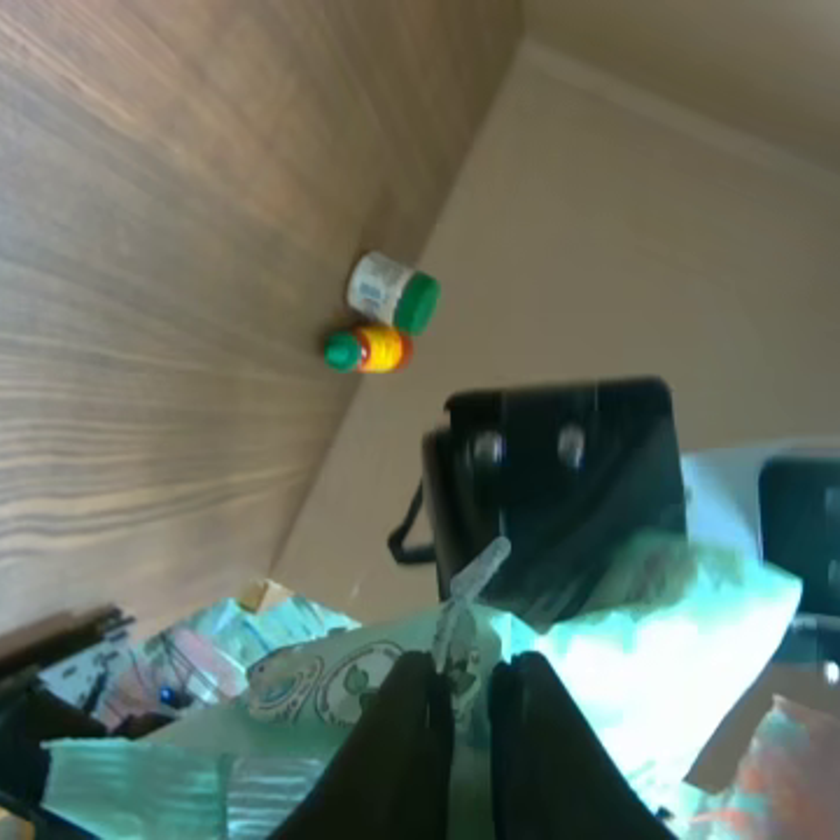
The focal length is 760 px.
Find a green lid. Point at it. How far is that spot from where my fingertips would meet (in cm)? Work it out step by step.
Where the fingertips would meet: pixel (467, 689), depth ≈ 9.5 cm
Green lid: pixel (418, 295), depth ≈ 79.1 cm
Ahead = object depth - fingertip depth = 79.1 - 9.5 = 69.6 cm
Right of the fingertips ≈ -5.8 cm
Down from the fingertips ≈ -16.6 cm
Total distance = √(ahead² + right² + down²) = √(69.6² + (-5.8)² + (-16.6)²) = 71.8 cm
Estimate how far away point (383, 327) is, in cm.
86.5
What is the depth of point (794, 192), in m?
0.918
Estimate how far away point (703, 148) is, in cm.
92.9
